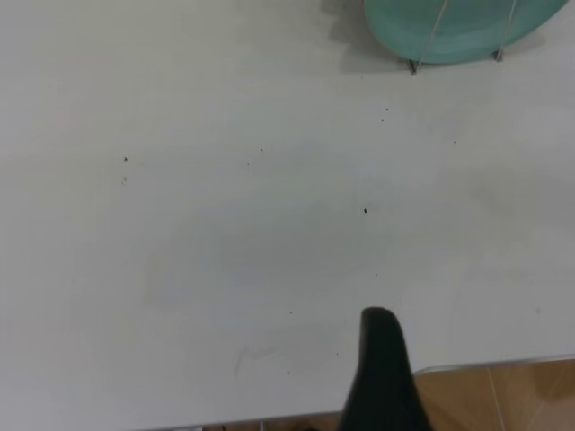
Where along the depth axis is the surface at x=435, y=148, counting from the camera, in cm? 49.1 centimeters from the camera.
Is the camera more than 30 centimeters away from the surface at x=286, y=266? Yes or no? yes
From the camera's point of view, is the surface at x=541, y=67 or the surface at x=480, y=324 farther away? The surface at x=541, y=67 is the farther one.
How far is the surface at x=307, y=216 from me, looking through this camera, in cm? About 46.2 centimeters.
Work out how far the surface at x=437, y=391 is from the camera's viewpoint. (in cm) It's 118.9 centimeters away.
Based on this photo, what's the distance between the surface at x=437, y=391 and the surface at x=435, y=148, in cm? Roughly 84.0 centimeters.
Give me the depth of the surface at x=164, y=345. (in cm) Its depth is about 41.8 centimeters.
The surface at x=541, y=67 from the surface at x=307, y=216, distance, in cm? About 27.4 centimeters.
